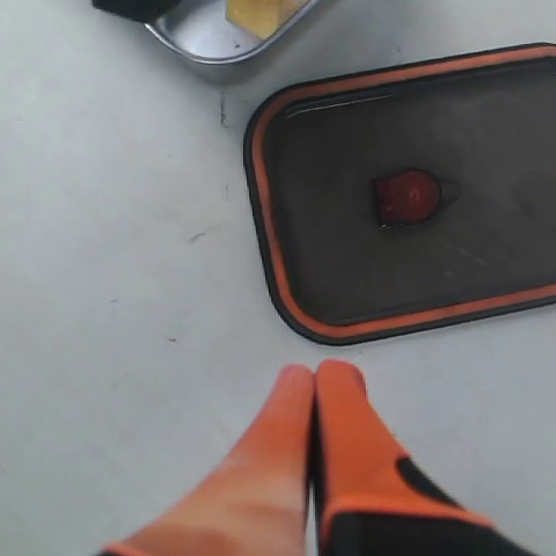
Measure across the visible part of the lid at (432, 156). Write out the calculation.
Physical size ≈ 15.6 cm
Edge pixels: (414, 62), (466, 321)
Apparent size = √((466 − 414)² + (321 − 62)²) = 264 px
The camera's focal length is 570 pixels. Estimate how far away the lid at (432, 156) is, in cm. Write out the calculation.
Distance from the camera = focal length × physical size / apparent size = 570 × 15.6 / 264 = 33.7 cm
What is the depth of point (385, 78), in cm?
34.0
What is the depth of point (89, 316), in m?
0.323
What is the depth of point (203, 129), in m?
0.336
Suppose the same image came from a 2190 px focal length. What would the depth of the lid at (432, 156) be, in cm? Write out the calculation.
Distance from the camera = focal length × physical size / apparent size = 2190 × 15.6 / 264 = 129.4 cm
